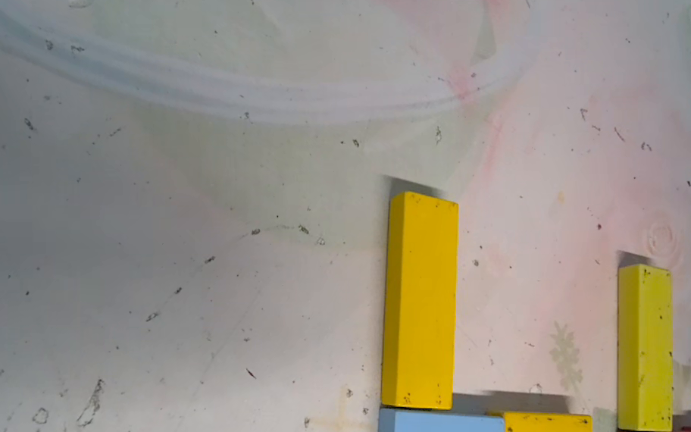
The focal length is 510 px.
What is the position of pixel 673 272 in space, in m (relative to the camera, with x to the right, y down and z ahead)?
(0.208, 0.035, 0.318)

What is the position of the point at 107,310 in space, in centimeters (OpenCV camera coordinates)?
(-8.7, 3.3, 18.5)

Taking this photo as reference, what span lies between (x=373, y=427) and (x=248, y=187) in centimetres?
11.1

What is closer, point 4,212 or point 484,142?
point 4,212

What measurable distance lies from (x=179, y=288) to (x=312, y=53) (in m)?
0.114

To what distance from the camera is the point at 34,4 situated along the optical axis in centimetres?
20.2

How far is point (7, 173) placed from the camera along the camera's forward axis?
0.606 feet

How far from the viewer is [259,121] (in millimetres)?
226

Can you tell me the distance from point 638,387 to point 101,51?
298mm

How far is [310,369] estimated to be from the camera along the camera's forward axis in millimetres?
210

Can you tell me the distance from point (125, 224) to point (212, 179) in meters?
0.037

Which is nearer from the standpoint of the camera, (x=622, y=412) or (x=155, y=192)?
(x=155, y=192)

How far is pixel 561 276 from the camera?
27.8 cm

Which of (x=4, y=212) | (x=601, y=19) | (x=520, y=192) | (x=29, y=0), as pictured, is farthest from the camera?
(x=601, y=19)

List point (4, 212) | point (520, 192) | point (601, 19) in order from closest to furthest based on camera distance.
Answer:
1. point (4, 212)
2. point (520, 192)
3. point (601, 19)

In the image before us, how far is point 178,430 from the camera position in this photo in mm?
184

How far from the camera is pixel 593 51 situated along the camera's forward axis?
324 millimetres

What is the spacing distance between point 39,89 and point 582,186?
26.6 cm

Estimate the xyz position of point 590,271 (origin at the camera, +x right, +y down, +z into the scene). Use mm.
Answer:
(140, 31, 288)

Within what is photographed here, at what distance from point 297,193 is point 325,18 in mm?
78

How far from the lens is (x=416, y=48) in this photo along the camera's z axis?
269 mm

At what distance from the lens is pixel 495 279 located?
0.850ft

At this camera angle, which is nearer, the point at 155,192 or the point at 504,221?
the point at 155,192
